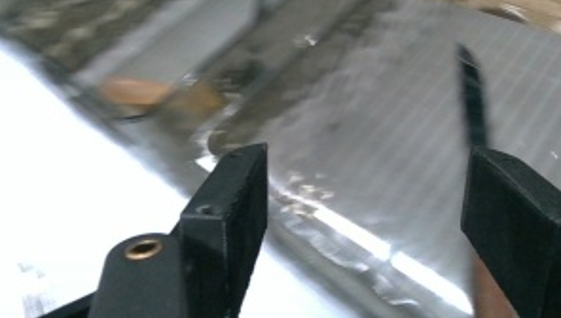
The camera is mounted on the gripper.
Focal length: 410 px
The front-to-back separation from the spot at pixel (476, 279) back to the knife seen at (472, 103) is six centimetres.
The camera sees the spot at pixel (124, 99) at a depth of thirty centimetres.
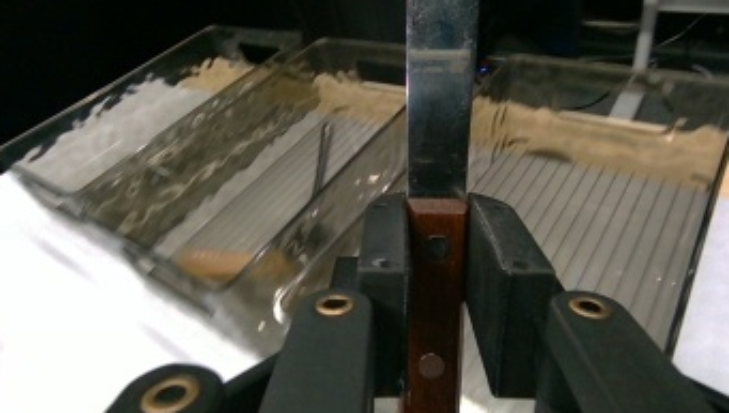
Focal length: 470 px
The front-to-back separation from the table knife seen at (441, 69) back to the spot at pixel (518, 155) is twenty-eight centimetres.
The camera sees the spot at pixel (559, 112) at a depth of thirty-five centimetres.
